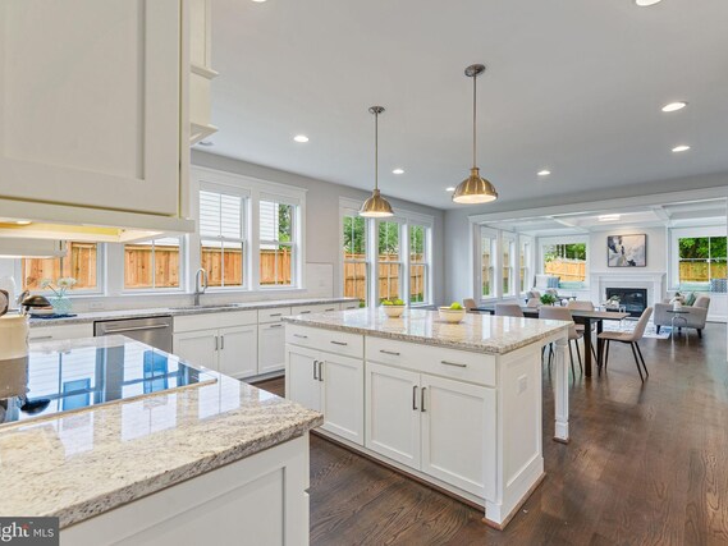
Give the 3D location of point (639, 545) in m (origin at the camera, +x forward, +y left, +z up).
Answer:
(1.71, -1.26, -1.25)

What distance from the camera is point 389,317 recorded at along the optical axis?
9.75 feet

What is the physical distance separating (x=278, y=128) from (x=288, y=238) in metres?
1.94

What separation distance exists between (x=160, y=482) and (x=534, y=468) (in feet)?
7.00

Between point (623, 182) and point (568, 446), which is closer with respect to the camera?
point (568, 446)

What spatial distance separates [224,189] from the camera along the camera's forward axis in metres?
4.66

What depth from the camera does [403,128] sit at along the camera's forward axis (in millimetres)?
3639

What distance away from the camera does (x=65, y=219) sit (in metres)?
0.71

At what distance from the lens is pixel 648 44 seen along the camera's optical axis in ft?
7.37

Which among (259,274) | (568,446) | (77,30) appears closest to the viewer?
(77,30)

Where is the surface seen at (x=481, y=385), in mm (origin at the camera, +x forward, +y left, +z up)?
(1910, -593, -565)

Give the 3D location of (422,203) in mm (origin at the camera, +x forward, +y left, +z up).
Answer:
(7426, -1149, 1340)

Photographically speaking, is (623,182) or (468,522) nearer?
(468,522)

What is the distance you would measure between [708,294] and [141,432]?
11.7 meters

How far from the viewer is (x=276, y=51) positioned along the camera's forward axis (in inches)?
96.1

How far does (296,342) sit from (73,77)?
7.87 ft

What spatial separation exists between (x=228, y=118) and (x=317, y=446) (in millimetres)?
2843

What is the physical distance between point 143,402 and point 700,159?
19.5 feet

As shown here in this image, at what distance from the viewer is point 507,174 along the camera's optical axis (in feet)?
17.0

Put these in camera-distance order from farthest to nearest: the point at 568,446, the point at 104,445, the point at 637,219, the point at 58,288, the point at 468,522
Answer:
the point at 637,219, the point at 58,288, the point at 568,446, the point at 468,522, the point at 104,445

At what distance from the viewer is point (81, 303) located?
371 cm

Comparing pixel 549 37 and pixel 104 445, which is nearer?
pixel 104 445

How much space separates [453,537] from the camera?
1.80 metres
